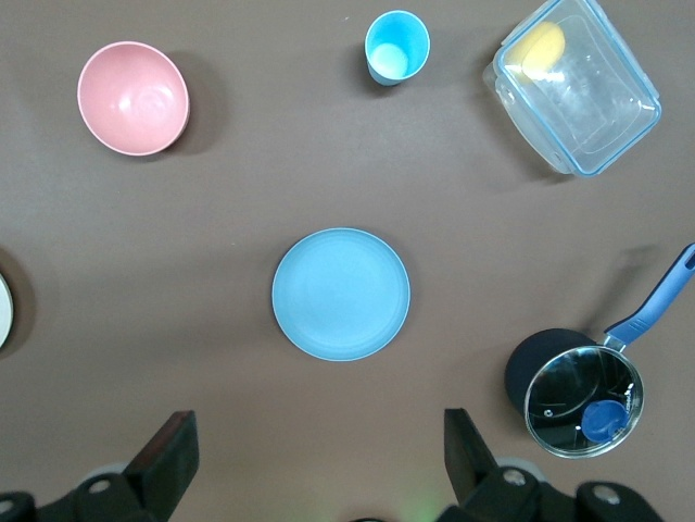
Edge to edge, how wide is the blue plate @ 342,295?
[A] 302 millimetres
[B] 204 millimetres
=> B
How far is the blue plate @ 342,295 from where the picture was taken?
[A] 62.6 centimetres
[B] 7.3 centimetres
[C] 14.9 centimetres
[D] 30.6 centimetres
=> A
